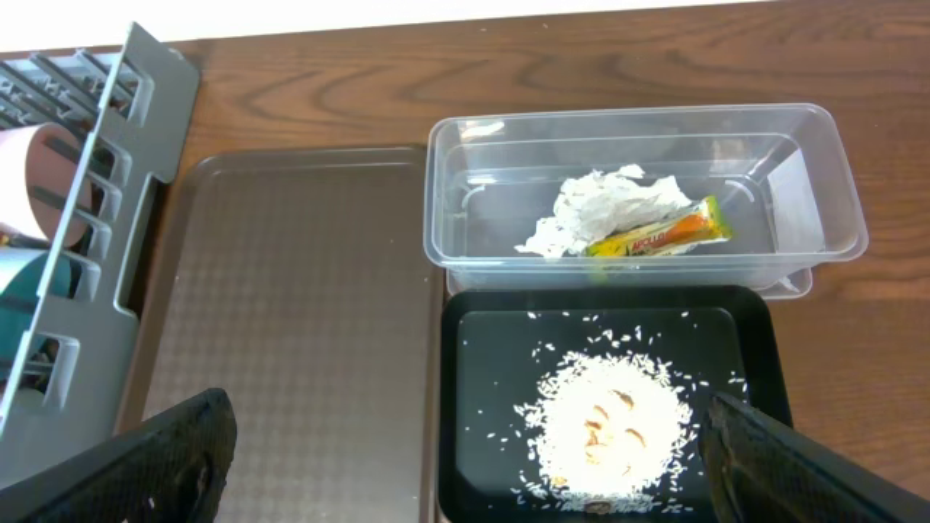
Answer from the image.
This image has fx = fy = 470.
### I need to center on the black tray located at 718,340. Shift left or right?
right

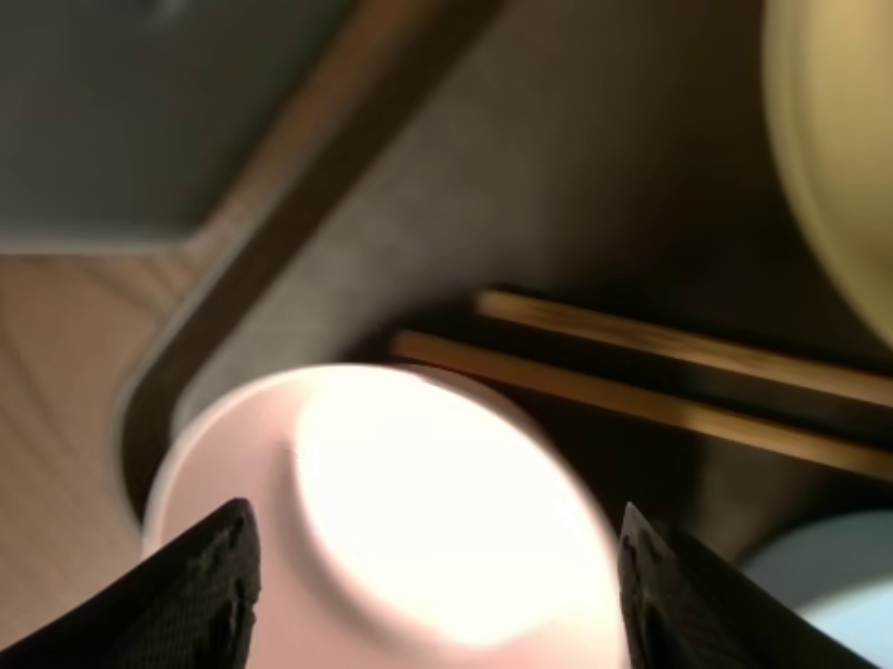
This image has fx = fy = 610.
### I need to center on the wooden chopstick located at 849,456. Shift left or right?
right

